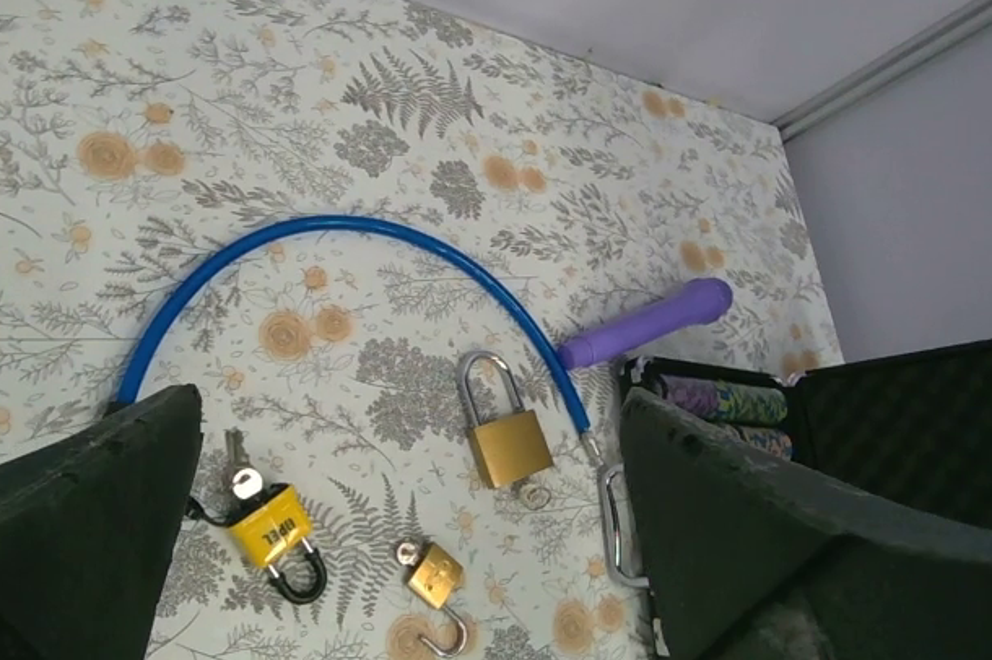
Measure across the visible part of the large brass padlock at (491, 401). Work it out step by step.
Physical size ≈ 11.1 cm
Endpoints: (473, 353), (521, 478)
Size in pixels = √((521 − 473)² + (478 − 353)²) = 134 px
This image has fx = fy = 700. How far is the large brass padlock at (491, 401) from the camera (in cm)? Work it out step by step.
Depth = focal length × physical size ÷ size in pixels = 700 × 11.1 ÷ 134 = 58.0 cm
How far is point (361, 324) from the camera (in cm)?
55.7
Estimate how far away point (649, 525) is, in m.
0.126
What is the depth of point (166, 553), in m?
0.127
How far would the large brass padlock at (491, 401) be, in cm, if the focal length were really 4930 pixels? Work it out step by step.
Depth = focal length × physical size ÷ size in pixels = 4930 × 11.1 ÷ 134 = 408.4 cm
